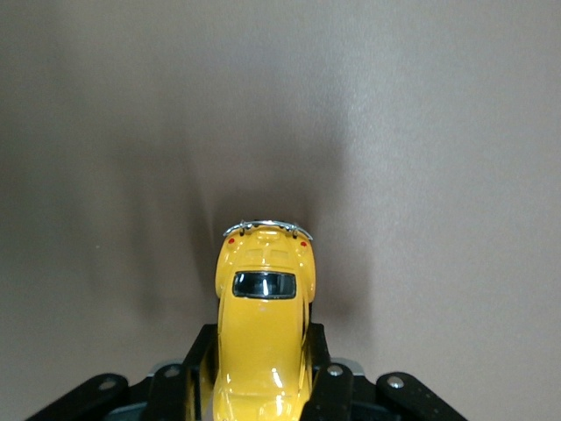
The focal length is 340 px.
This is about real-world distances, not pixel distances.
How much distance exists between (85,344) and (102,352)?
0.033ft

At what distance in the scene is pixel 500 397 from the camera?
17.4cm

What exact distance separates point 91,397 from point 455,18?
0.193 metres

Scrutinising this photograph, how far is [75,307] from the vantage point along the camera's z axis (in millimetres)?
174

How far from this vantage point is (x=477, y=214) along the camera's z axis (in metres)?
0.156

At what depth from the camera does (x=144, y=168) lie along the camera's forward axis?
158mm

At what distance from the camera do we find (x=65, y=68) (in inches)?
5.93

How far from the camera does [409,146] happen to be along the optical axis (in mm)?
151

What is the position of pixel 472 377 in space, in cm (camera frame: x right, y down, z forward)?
(9.7, 8.4, 17.3)

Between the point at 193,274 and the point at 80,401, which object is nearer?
the point at 80,401

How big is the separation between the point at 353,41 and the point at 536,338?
16.7 cm

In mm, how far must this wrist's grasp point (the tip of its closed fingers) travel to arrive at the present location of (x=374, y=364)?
60

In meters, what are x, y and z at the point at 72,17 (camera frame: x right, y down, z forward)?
(-0.092, -0.085, 0.147)

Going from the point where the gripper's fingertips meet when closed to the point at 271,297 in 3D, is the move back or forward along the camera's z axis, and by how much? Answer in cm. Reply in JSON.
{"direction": "back", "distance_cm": 2.7}

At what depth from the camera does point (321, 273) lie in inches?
6.52

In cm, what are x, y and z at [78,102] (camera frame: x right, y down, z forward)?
(-9.3, -5.1, 15.3)

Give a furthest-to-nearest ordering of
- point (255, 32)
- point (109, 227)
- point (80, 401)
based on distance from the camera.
point (109, 227), point (255, 32), point (80, 401)

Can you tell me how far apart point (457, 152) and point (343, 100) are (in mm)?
56

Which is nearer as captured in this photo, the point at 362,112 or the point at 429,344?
the point at 362,112

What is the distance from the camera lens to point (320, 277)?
16.6 centimetres

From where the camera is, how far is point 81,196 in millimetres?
162

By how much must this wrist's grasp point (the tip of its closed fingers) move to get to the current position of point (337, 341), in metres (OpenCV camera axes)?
(0.038, 0.002, 0.007)

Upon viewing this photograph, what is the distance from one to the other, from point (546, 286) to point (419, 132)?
0.319 feet

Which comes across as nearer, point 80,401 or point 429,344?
point 80,401

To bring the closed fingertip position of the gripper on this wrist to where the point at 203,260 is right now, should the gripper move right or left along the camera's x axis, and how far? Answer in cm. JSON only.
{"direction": "left", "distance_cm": 2.9}

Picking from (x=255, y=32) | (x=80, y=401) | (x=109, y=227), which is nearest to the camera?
(x=80, y=401)

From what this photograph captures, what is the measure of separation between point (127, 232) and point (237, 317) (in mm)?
72
